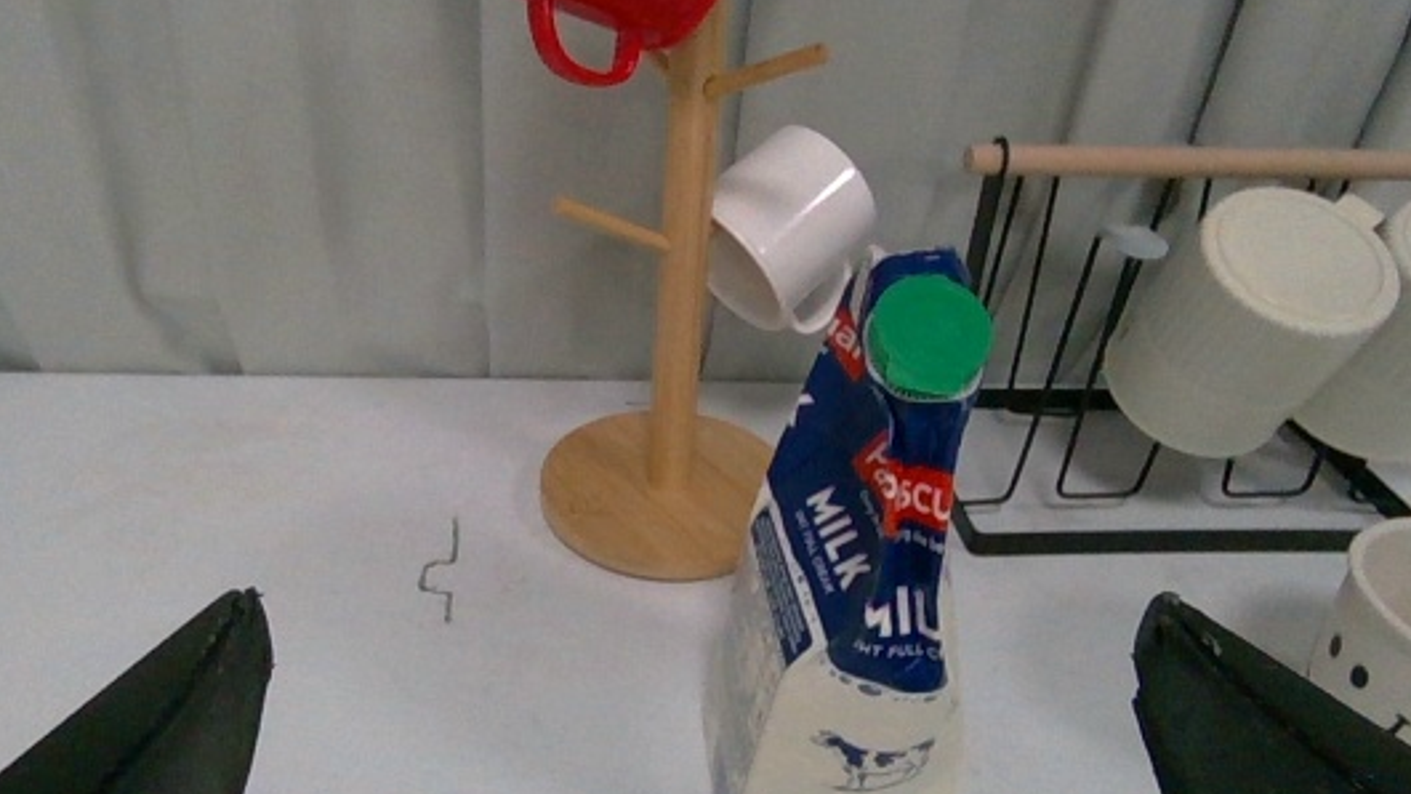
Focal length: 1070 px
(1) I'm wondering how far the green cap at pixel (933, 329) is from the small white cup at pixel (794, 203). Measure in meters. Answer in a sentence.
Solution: The direct distance between the small white cup at pixel (794, 203) and the green cap at pixel (933, 329) works out to 0.202 meters.
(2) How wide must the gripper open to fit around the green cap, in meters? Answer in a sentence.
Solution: A grasp on the green cap requires a jaw opening of about 0.030 meters.
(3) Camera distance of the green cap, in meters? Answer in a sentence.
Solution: In this image, the depth of the green cap is roughly 0.268 meters.
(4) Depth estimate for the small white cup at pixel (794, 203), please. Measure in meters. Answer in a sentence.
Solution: Measured from the camera, the small white cup at pixel (794, 203) is 0.461 meters away.
